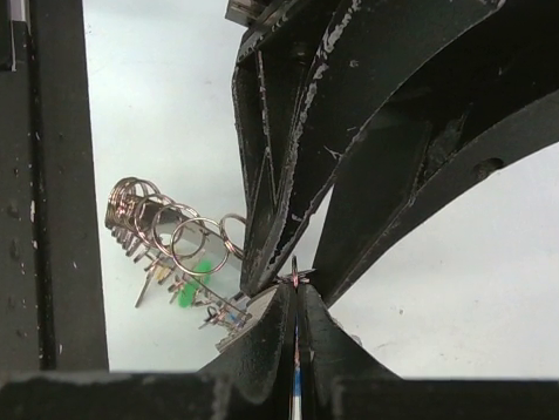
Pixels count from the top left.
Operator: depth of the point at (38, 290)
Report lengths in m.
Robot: 0.328
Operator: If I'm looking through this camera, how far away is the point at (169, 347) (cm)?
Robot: 34.6
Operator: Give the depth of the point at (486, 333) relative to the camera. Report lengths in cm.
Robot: 43.6
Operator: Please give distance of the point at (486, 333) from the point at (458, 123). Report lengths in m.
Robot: 0.389
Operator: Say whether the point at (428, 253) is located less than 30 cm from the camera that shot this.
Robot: Nope.
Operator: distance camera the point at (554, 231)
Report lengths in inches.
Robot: 19.5
